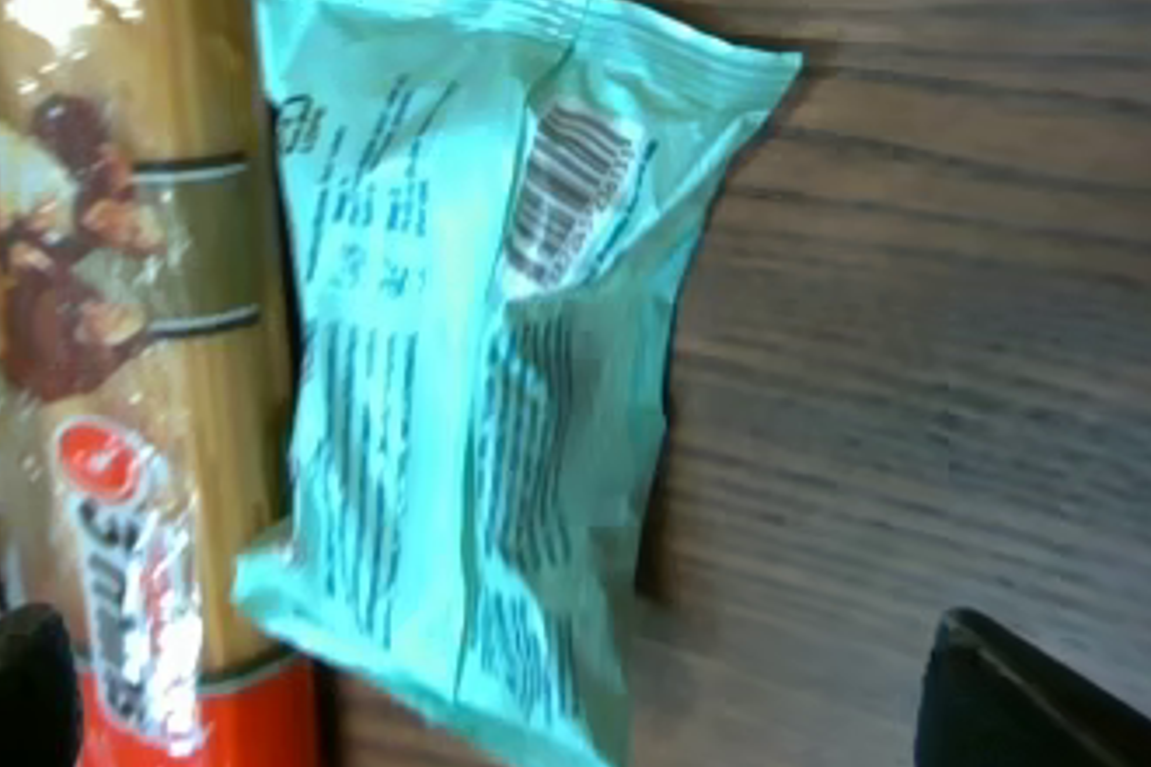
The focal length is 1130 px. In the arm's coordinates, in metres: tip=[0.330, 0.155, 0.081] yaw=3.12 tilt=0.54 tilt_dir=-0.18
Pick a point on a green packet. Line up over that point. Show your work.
Green packet: pixel (514, 116)
Going straight down, the gripper lands at: (804, 313)
Gap right in the picture ~ -0.035 m
Gap up in the picture ~ 0.030 m
Picture right, in the arm's axes = (cos(yaw), sin(yaw)) = (cos(3.12), sin(3.12)) = (-1.000, 0.022)
Picture up, in the arm's axes = (-sin(yaw), cos(yaw)) = (-0.022, -1.000)
Move = gap right * picture right + gap up * picture up = -0.035 * (-1.000, 0.022) + 0.030 * (-0.022, -1.000) = (0.034, -0.031) m
Target = tip + move = (0.330, 0.155) + (0.034, -0.031) = (0.364, 0.124) m
Length of the move = sqrt(0.034**2 + (-0.031)**2) = 0.046 m
Lined up before moving (within 0.02 m)? 0.046 >= 0.02, so no
